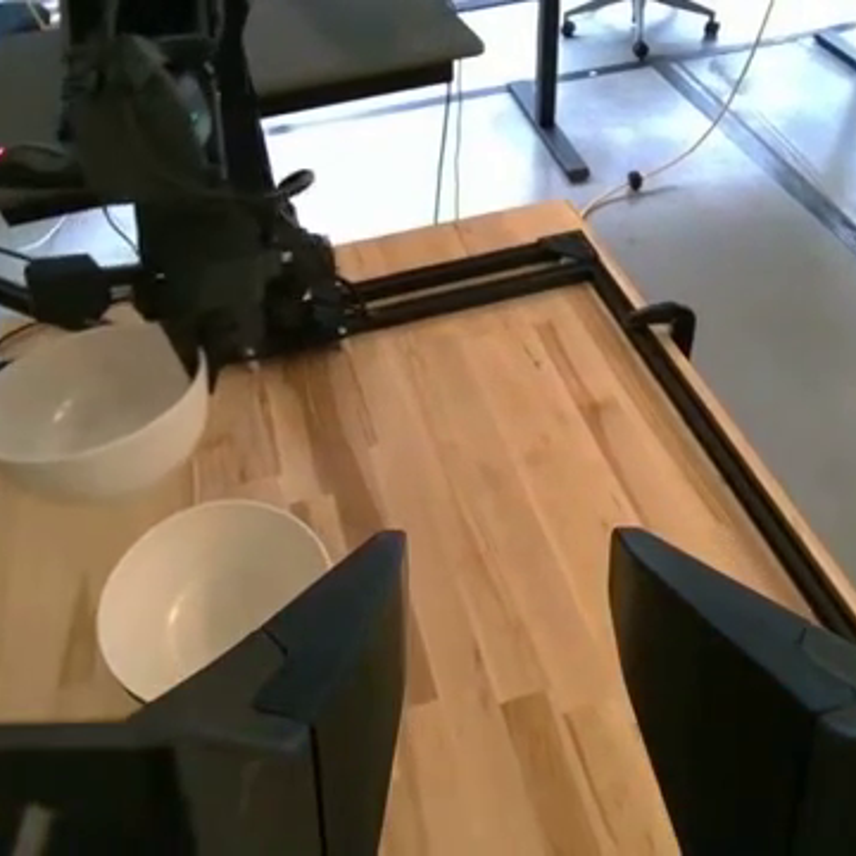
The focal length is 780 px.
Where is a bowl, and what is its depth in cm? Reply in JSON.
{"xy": [231, 557], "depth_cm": 53.2}
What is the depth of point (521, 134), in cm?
304.0
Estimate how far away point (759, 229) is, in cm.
251.2
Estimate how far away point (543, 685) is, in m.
0.623
